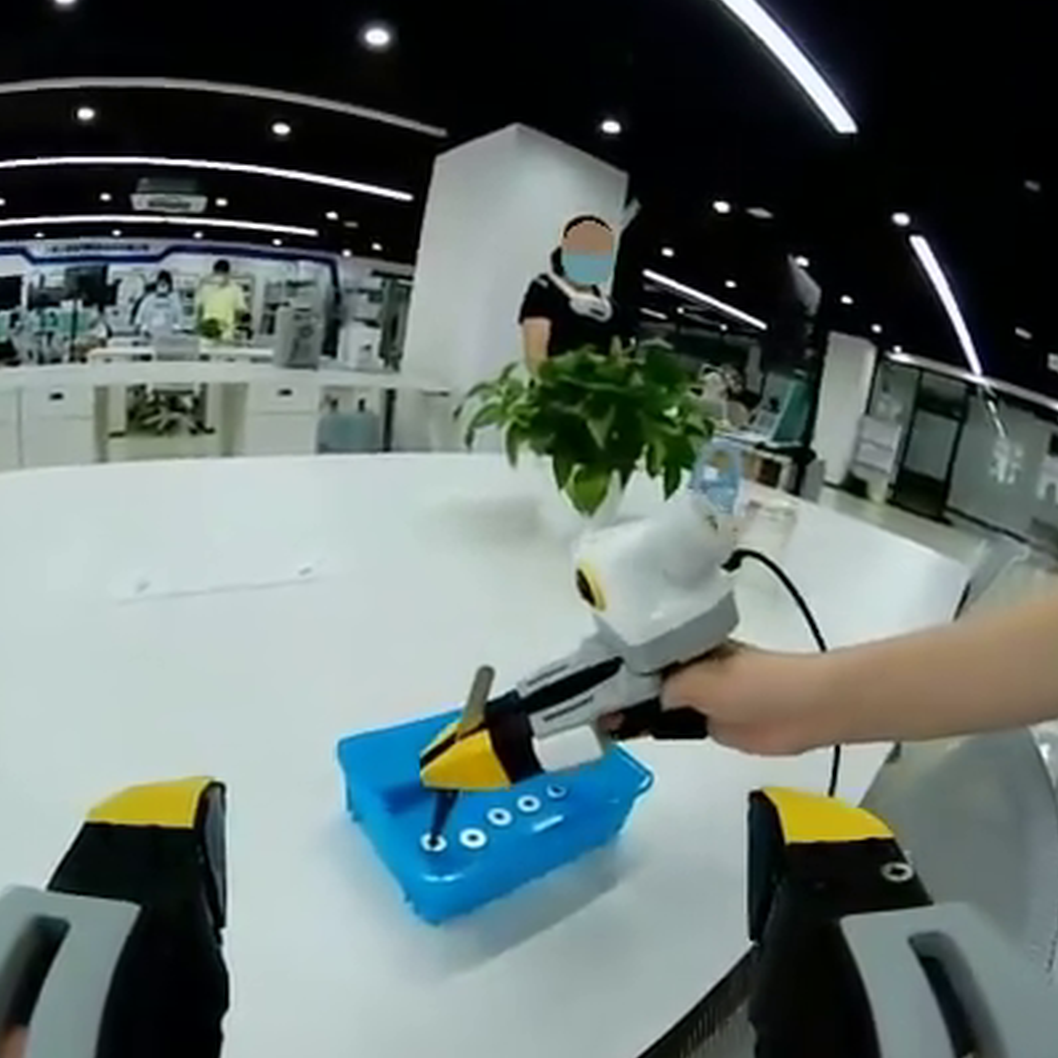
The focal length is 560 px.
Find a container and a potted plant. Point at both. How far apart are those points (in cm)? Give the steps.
Container: at (410, 854), depth: about 24.4 cm
Potted plant: at (604, 413), depth: about 76.7 cm
Gap across the image: about 37.3 cm
Depth gap = 76.7 - 24.4 = 52.3 cm
Distance = sqrt(gap across the image^2 + depth gap^2) = sqrt(37.3^2 + 52.3^2) = 64.2 cm
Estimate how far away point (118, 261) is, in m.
4.181
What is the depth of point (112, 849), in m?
0.065
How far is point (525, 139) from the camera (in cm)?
271.3
